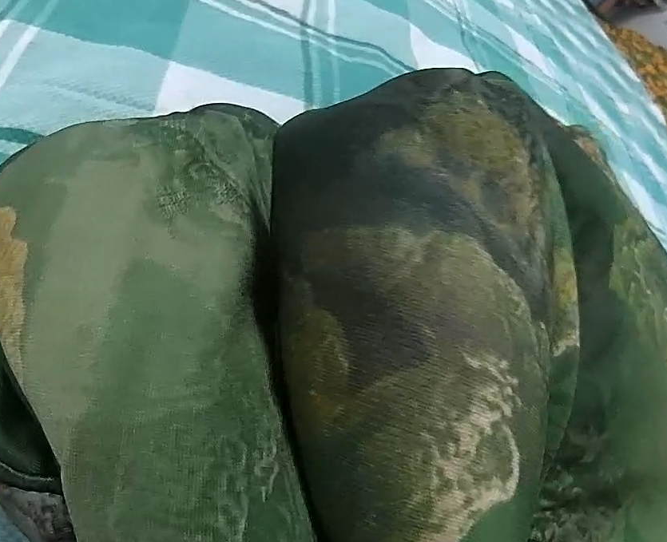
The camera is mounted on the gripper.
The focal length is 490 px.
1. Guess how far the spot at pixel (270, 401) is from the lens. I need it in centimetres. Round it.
approx. 7 cm
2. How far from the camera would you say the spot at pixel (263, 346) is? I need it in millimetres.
approx. 70 mm
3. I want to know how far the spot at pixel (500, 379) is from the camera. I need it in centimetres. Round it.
approx. 6 cm
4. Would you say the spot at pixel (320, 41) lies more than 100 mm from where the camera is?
yes
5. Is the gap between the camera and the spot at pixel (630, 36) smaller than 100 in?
yes
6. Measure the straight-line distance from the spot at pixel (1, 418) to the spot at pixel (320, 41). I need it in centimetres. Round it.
approx. 25 cm
